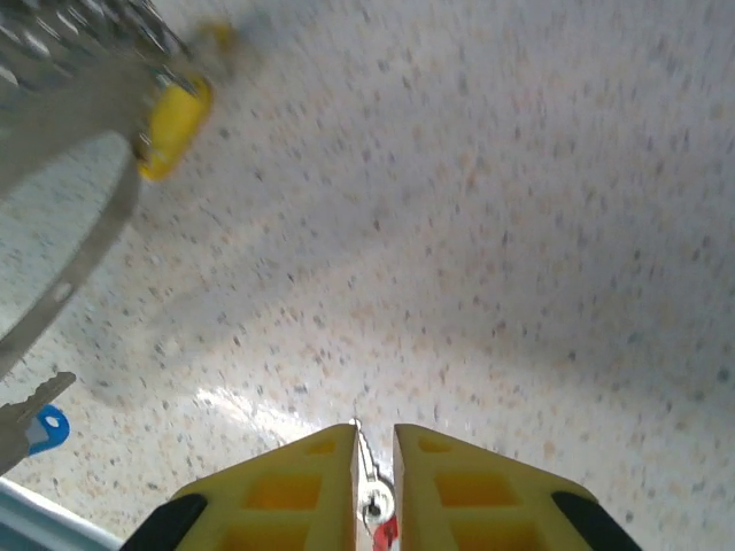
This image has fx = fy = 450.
Teleop check: in the wrist view, should I jog up or down to line up with the silver key at (376, 494), and how far? A rough figure will do.
8 cm down relative to the gripper axis.
How far must the jaws travel forward to reach the level of the silver key at (376, 494)? A rough figure will do.
I'd say 5 cm.
